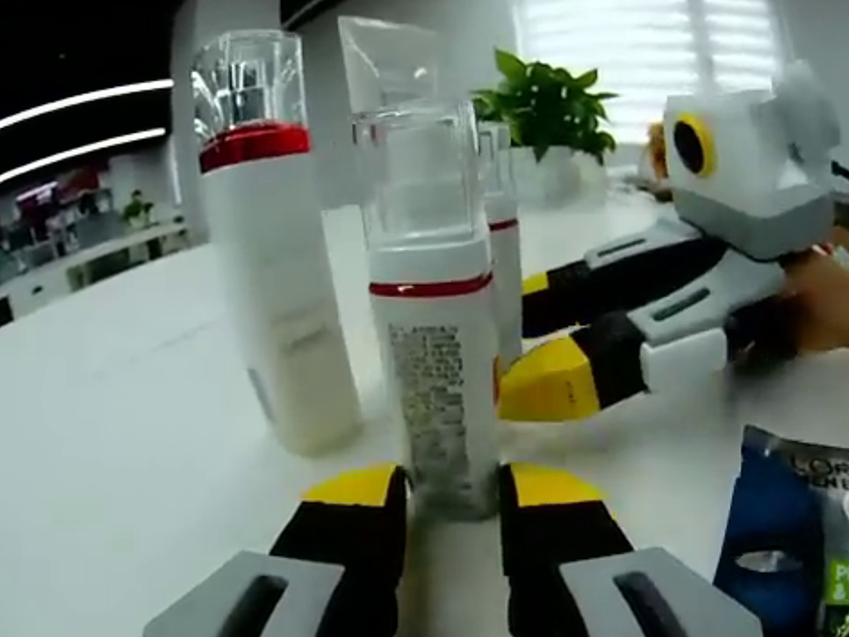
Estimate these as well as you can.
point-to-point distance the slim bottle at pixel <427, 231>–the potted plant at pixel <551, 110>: 802 mm
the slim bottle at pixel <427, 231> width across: 26 mm
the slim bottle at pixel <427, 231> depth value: 78 mm
